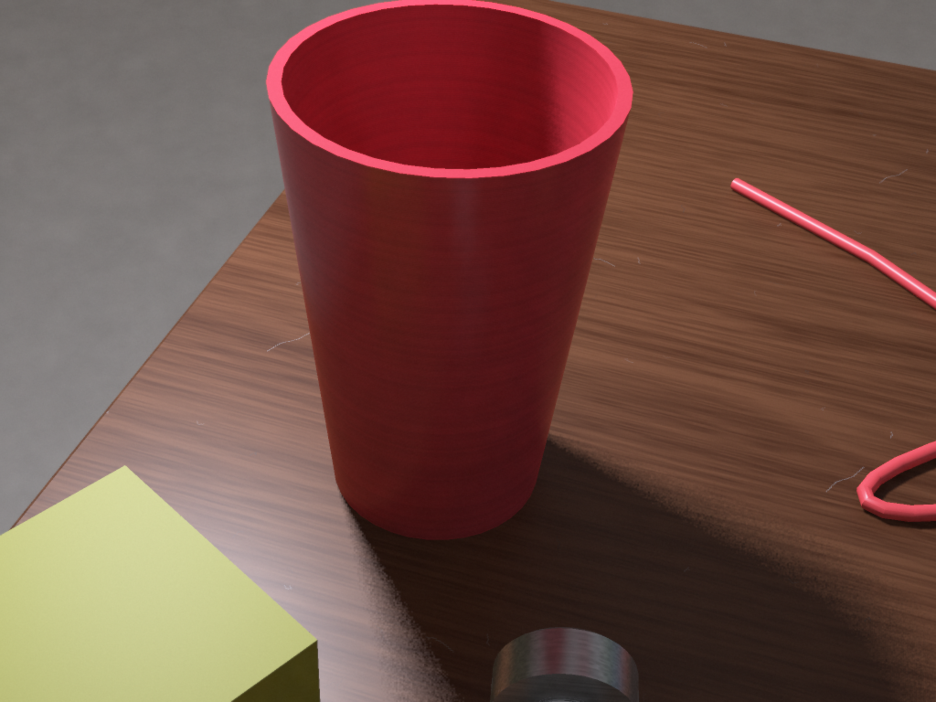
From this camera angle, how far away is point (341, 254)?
0.900 feet

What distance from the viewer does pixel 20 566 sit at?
0.244 m

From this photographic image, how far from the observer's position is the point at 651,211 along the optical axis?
1.464 ft

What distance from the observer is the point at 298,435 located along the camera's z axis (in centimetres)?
35.8

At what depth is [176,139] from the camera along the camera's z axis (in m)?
1.797

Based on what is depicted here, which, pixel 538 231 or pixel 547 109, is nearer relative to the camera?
pixel 538 231

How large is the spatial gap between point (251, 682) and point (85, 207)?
152.0 centimetres

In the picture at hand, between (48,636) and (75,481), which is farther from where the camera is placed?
(75,481)

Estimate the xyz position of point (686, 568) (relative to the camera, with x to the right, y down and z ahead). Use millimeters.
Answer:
(53, 52, 328)

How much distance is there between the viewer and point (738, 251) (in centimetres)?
43.1

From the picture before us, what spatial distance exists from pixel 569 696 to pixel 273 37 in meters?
1.868

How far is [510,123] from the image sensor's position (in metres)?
0.319

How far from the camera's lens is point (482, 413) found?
0.300 metres

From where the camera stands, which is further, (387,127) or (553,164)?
(387,127)

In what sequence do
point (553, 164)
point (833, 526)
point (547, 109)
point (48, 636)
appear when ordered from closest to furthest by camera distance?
point (48, 636)
point (553, 164)
point (547, 109)
point (833, 526)

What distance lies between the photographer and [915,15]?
7.158 feet

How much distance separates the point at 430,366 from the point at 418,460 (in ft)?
0.104

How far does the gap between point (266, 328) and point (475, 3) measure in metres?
0.126

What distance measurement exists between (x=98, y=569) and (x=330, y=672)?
2.89 inches

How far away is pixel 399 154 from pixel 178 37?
1790mm

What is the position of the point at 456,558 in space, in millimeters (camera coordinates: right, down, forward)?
(-3, 50, 327)

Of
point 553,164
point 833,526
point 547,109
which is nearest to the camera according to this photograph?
point 553,164

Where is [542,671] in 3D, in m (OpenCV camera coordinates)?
(0.015, 0.063, 0.267)
